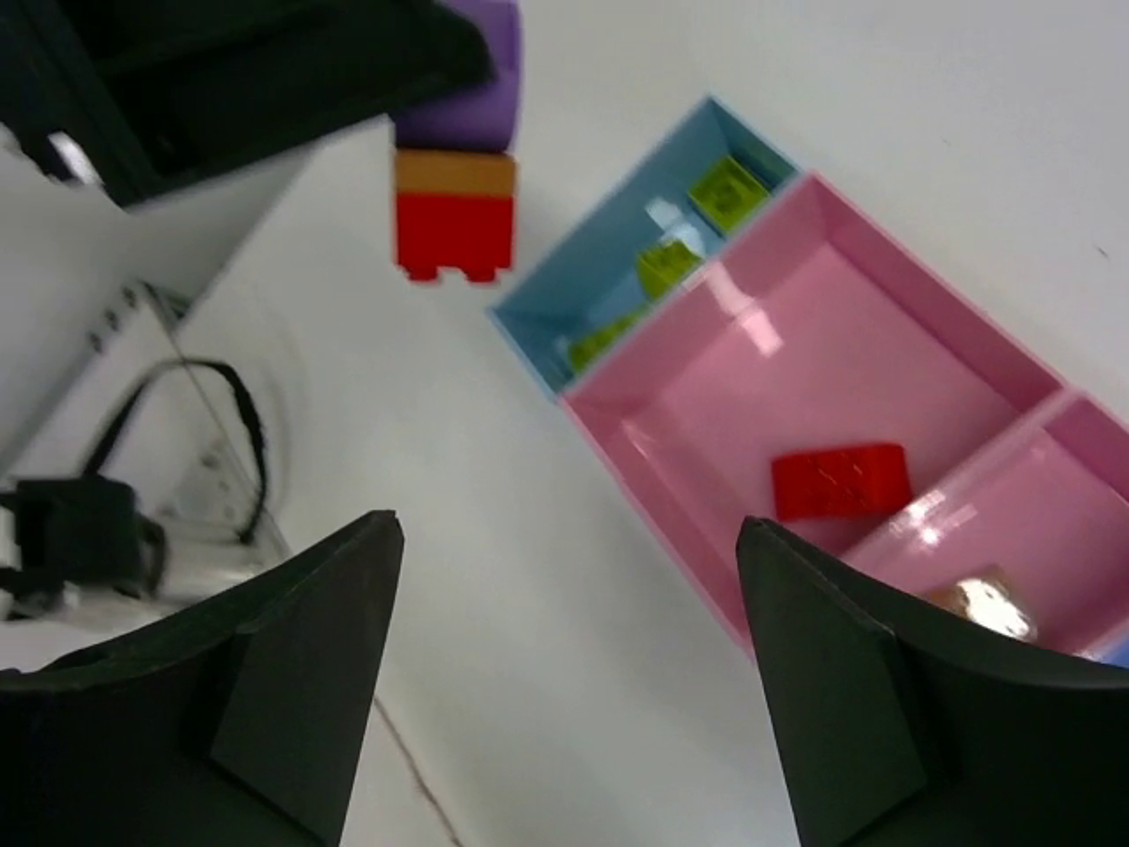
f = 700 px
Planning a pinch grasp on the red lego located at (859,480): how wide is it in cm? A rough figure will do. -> I'd estimate 3 centimetres.
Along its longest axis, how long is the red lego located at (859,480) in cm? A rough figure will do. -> Around 6 centimetres long.
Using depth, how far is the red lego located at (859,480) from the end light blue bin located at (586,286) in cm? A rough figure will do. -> Estimated: 20 centimetres.
